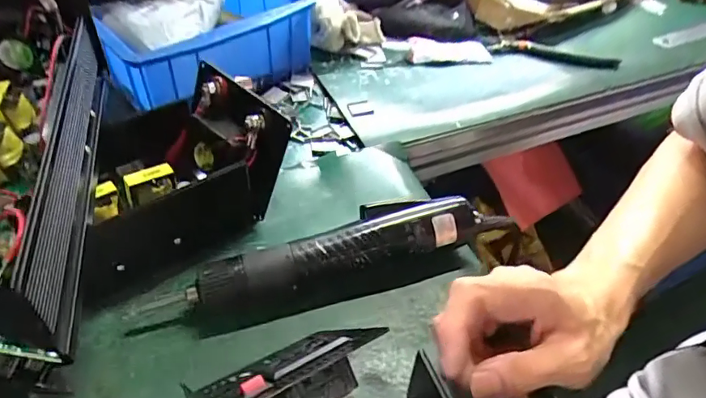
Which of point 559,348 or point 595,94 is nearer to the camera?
point 559,348

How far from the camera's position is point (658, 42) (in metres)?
0.59

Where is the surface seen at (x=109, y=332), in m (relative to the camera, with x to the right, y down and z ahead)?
(-0.157, 0.086, 0.317)

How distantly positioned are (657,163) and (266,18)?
1.179 feet

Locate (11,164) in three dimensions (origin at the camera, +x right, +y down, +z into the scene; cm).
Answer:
(-20.3, -2.0, 29.0)

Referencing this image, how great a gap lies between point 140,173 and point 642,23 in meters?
0.62

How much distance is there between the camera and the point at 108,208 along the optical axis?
1.116 feet

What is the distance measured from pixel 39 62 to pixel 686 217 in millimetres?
472

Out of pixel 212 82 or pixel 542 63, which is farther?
pixel 542 63

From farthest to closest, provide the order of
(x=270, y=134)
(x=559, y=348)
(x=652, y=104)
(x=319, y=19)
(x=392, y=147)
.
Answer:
1. (x=652, y=104)
2. (x=319, y=19)
3. (x=392, y=147)
4. (x=270, y=134)
5. (x=559, y=348)

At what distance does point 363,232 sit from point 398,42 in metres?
0.29

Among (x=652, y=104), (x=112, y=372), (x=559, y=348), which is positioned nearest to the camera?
(x=559, y=348)

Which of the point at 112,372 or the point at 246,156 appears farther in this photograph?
the point at 246,156

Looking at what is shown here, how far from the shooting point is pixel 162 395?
0.947ft

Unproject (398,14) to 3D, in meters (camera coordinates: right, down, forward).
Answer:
(0.056, -0.226, 0.608)

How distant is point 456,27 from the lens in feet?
1.92

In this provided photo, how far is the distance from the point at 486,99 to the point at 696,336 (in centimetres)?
30.5

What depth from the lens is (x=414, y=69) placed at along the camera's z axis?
1.776ft

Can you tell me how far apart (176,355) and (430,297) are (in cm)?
17.1

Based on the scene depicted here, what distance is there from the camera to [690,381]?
1.305ft

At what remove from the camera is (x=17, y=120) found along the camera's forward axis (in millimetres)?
312

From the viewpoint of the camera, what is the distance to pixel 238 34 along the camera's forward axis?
0.43 m

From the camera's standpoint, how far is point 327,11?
506 mm
